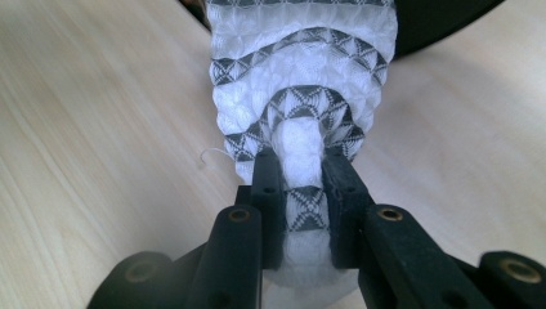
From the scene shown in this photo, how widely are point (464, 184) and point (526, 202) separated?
0.030 metres

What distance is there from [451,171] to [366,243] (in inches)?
4.05

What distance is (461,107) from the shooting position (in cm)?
15.8

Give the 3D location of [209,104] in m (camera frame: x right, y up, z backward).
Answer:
(-0.038, 0.030, -0.170)

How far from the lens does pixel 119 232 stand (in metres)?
0.151

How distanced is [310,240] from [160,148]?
0.117 meters

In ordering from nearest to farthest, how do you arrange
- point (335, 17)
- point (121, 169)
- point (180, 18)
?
1. point (335, 17)
2. point (121, 169)
3. point (180, 18)

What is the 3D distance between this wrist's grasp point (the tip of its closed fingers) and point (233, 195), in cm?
5.2

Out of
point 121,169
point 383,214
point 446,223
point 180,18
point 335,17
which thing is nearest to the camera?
point 383,214

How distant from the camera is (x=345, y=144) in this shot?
4.13 inches

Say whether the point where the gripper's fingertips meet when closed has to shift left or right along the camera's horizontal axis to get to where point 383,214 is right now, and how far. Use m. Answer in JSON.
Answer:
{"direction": "right", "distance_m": 0.019}

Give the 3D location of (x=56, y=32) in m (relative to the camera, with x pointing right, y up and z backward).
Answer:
(-0.152, 0.085, -0.195)

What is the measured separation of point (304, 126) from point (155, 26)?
15.8 cm

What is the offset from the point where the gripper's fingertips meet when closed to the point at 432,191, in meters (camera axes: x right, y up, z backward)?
(0.075, -0.013, -0.033)

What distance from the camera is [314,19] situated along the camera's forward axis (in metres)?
0.100

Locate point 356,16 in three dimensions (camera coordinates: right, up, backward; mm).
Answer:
(30, 49, -99)

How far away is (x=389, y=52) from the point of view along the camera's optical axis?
102 mm

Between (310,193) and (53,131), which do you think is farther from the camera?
(53,131)

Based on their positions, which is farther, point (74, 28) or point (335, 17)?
point (74, 28)

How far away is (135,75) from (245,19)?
0.108 metres

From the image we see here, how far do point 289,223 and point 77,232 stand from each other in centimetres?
13.4

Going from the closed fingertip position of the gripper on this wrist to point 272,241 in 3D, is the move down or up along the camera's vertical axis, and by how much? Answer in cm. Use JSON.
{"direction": "down", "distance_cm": 1.8}

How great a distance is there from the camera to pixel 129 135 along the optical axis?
168mm

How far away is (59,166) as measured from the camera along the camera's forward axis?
0.165 meters

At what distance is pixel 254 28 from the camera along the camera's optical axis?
0.343ft

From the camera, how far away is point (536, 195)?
14.2 centimetres

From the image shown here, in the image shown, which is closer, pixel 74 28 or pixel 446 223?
pixel 446 223
